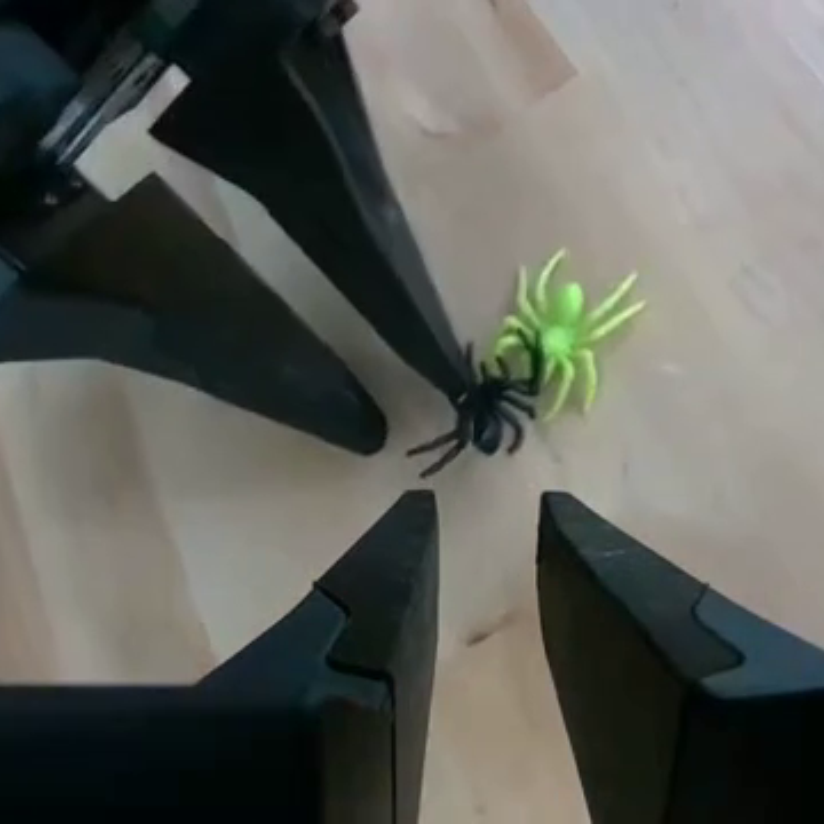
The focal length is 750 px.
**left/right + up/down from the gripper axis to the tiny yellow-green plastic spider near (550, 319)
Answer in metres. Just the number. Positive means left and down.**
[-0.013, -0.020]

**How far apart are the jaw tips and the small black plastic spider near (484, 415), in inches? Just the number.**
1.7

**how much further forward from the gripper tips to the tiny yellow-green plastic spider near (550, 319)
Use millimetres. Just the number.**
50

